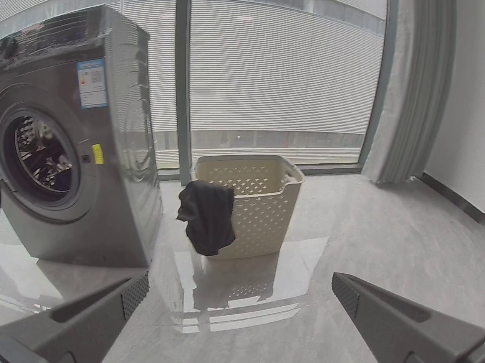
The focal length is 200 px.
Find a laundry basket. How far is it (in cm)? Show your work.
Location: (266, 181)
Endpoints: (248, 155), (249, 256)
Size in pixels = √((249 − 248)² + (256 − 155)²) = 101 px
Physical size ≈ 41.9 cm
Depth = focal length × physical size / size in pixels = 200 × 41.9 / 101 = 83.0 cm
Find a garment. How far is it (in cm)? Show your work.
Location: (207, 204)
Endpoints: (177, 218), (230, 217)
Size in pixels = √((230 − 177)² + (218 − 217)²) = 53 px
Physical size ≈ 15.8 cm
Depth = focal length × physical size / size in pixels = 200 × 15.8 / 53 = 59.6 cm
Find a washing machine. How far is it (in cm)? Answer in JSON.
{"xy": [59, 94], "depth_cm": 36.6}
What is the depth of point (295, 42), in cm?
109.5
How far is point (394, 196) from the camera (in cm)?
126.3
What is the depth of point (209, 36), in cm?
100.5
